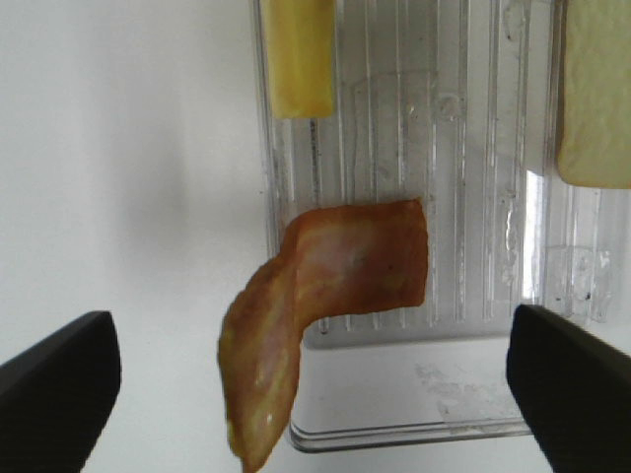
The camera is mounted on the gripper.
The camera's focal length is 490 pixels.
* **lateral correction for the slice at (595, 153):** Right by 93 millimeters
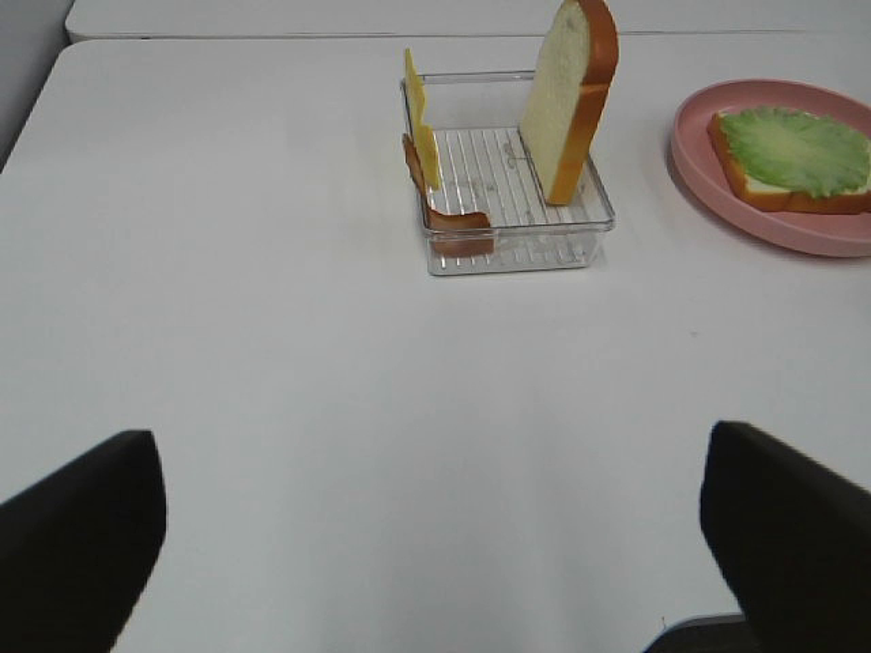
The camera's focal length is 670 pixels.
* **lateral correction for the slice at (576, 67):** Right by 105 millimeters
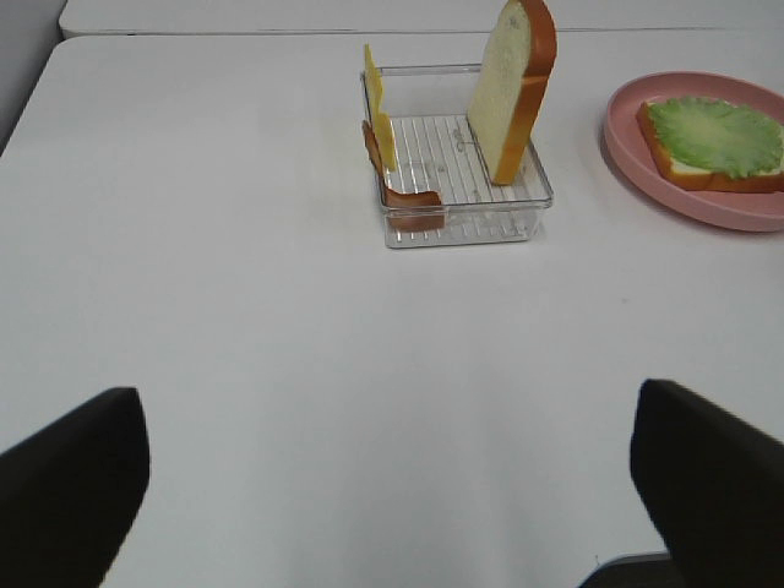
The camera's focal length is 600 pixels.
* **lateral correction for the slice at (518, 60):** Right by 105 millimeters
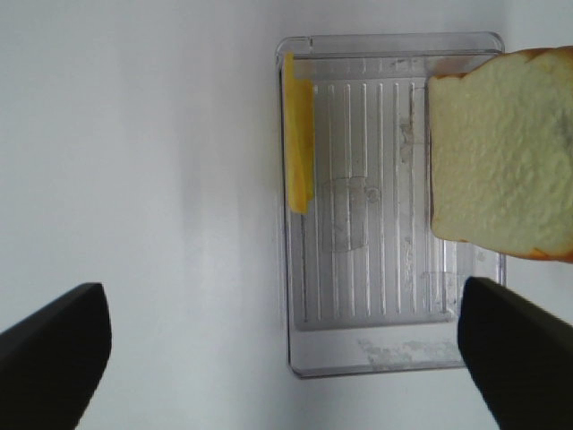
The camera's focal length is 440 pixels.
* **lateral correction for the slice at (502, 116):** Right by 113 millimeters
